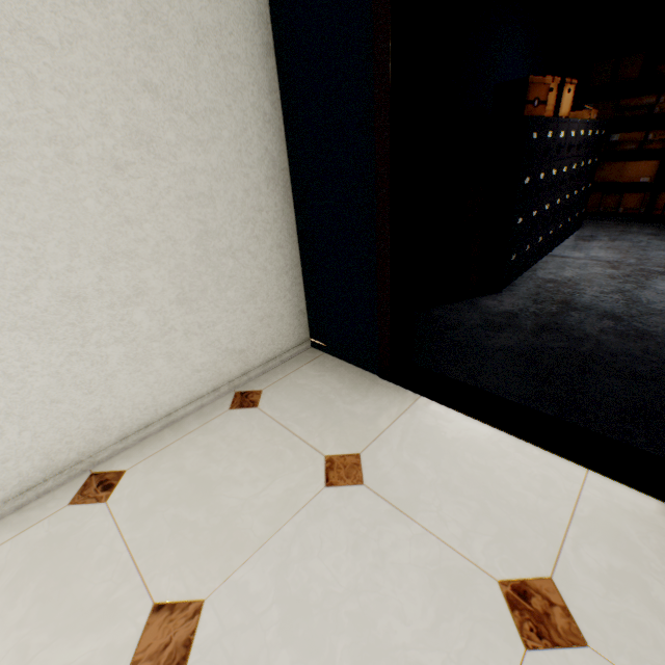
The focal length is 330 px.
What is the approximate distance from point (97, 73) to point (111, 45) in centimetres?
12

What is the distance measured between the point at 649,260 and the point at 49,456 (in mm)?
5069

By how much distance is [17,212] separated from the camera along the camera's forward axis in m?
1.14

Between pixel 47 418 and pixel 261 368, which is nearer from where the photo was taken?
pixel 47 418

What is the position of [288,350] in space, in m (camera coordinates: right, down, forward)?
(-0.30, 0.12, 2.23)

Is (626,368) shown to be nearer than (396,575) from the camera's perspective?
No

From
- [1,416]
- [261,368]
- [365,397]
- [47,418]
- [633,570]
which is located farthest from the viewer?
[261,368]

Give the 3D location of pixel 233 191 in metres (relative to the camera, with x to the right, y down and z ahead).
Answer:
(-0.50, -0.71, 1.67)

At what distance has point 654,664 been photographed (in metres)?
0.83

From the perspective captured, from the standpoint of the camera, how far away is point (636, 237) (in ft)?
13.8

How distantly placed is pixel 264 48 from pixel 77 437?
6.54 feet

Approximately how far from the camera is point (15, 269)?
3.85 feet

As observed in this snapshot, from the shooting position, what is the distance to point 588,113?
3.88 m

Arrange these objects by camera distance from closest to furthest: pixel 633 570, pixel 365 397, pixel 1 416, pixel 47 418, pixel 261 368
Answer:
pixel 633 570
pixel 1 416
pixel 47 418
pixel 365 397
pixel 261 368

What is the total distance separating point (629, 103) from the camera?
4.53 m

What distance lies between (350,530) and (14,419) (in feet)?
4.44

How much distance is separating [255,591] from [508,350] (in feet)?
6.19

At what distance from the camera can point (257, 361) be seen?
2.07 m

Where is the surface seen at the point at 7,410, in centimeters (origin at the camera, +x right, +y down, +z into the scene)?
(-124, 30, 127)

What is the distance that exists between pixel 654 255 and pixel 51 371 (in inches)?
204

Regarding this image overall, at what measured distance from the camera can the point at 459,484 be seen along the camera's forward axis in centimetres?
131

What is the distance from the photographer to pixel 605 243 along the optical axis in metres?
4.08

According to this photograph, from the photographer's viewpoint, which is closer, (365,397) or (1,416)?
(1,416)
